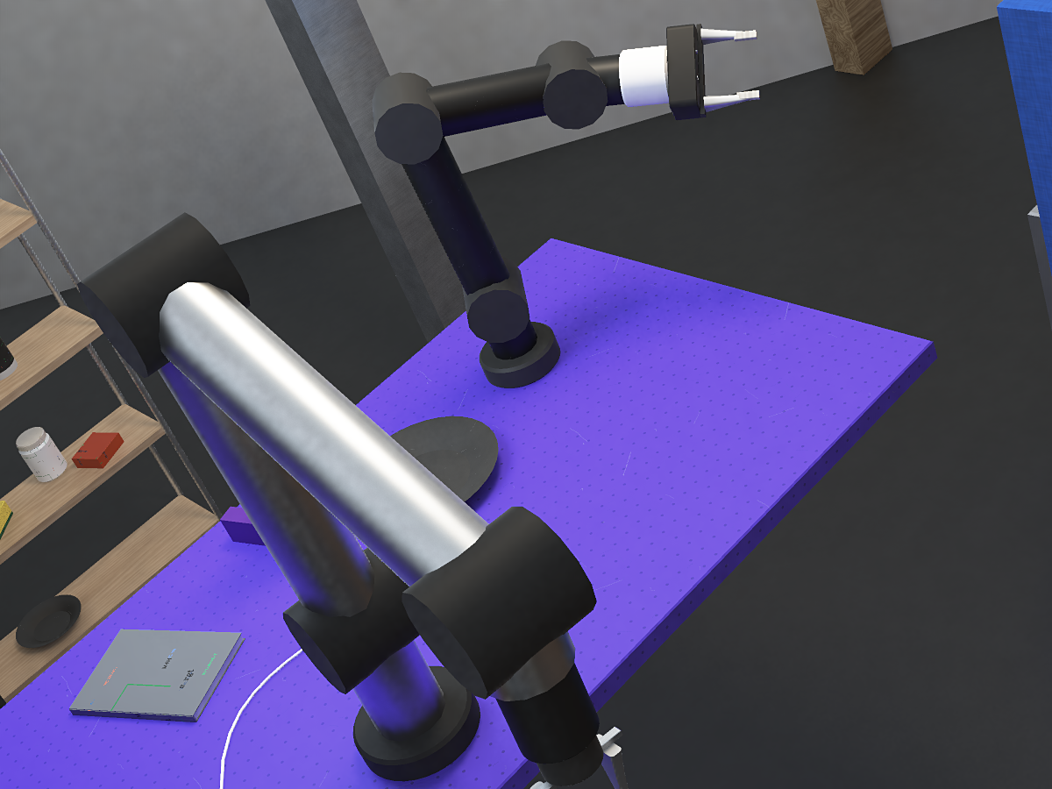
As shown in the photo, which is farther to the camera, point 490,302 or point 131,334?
point 490,302

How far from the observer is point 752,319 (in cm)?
230.3

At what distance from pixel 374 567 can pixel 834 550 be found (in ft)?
5.036

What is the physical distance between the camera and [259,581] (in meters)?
2.231

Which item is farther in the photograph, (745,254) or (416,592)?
(745,254)

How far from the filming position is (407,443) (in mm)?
2331

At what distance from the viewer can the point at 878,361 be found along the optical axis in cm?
214.5

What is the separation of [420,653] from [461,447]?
0.481 m

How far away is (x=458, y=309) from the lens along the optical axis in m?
3.732

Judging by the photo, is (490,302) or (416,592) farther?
(490,302)

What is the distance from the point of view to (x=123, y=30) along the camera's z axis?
452.7cm

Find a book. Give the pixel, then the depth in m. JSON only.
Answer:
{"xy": [158, 675], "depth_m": 2.135}

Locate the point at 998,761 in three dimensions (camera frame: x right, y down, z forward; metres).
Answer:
(0.725, 0.563, 2.669)

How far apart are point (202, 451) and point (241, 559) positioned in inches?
74.25

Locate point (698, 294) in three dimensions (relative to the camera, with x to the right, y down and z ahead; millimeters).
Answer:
(237, -138, 2392)

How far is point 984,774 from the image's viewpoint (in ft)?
8.724

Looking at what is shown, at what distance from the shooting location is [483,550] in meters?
1.366

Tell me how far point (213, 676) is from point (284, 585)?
0.163 metres
